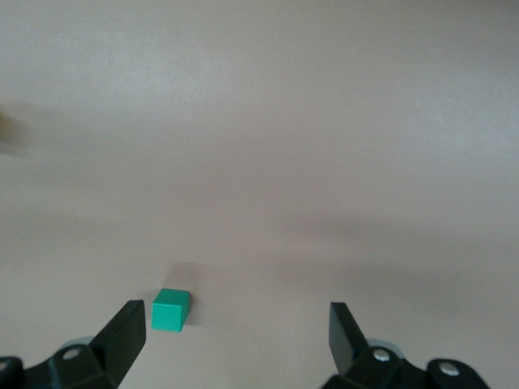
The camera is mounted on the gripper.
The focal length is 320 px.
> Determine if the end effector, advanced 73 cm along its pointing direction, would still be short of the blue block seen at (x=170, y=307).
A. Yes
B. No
B
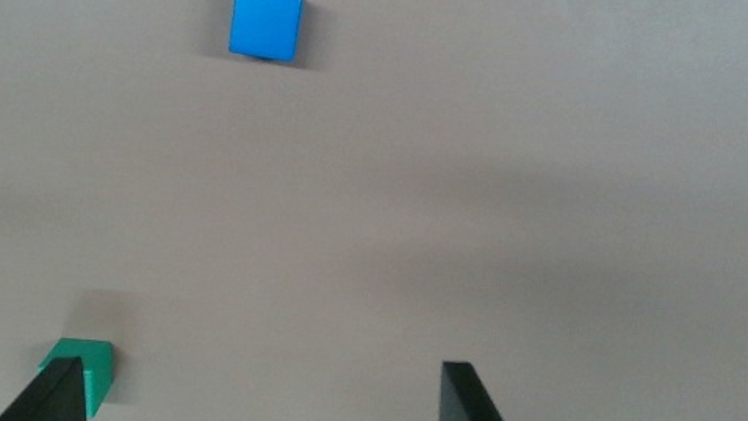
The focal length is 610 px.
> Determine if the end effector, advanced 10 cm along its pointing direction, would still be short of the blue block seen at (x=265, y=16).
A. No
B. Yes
B
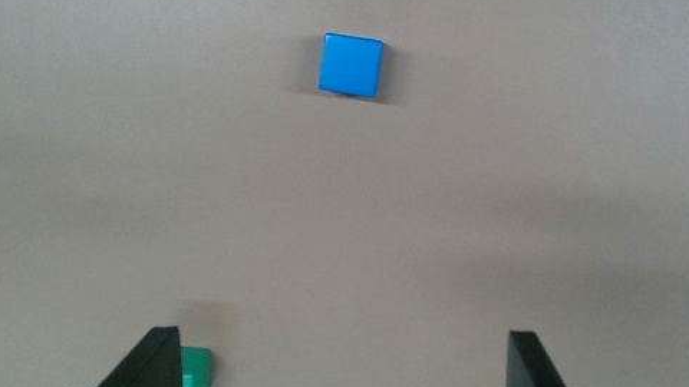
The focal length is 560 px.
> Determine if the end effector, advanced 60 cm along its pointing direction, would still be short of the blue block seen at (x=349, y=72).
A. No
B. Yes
A
